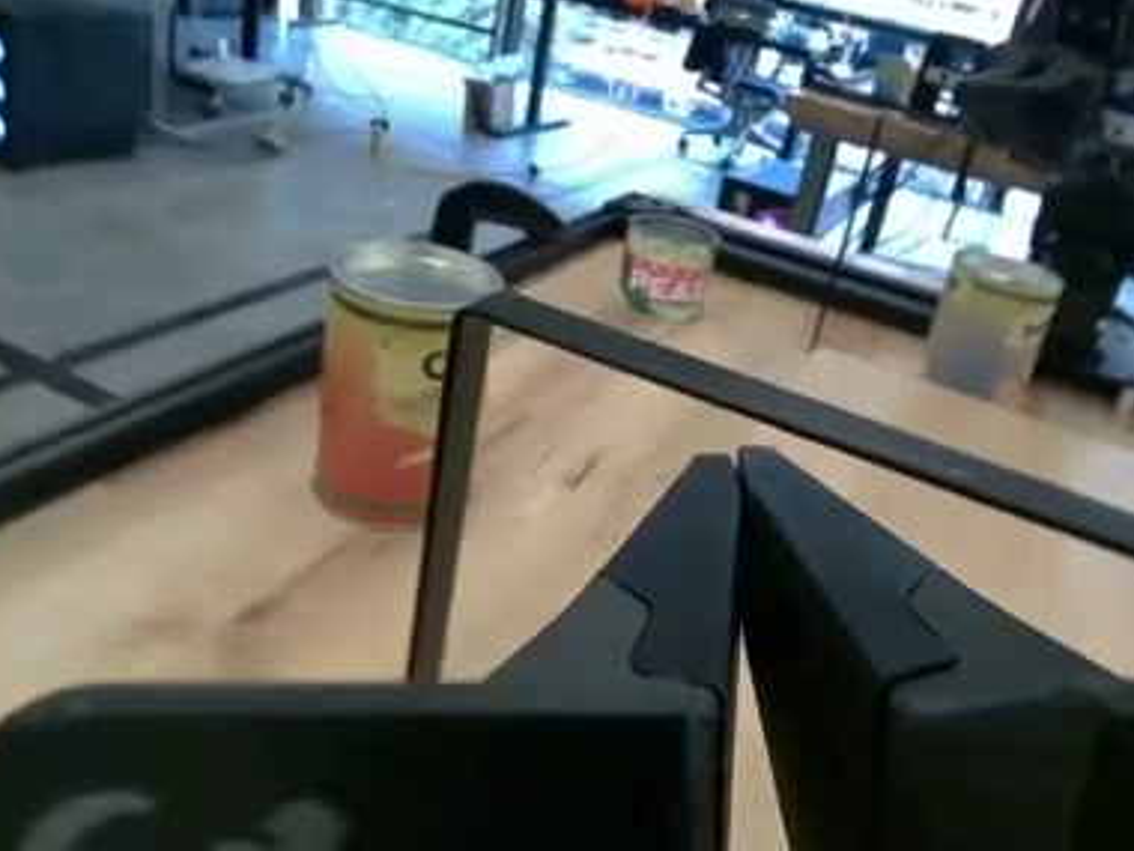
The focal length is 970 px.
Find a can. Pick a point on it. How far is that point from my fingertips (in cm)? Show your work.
Where the fingertips would meet: pixel (731, 493), depth ≈ 11.0 cm
Can: pixel (404, 285), depth ≈ 38.8 cm
Forward = object depth - fingertip depth = 38.8 - 11.0 = 27.8 cm
Right of the fingertips ≈ -10.5 cm
Down from the fingertips ≈ -3.5 cm
Total distance = sqrt(forward^2 + right^2 + down^2) = sqrt(27.8^2 + (-10.5)^2 + (-3.5)^2) = 29.9 cm
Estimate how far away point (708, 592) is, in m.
0.071
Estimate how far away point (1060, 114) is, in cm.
54.9
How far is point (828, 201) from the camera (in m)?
2.265
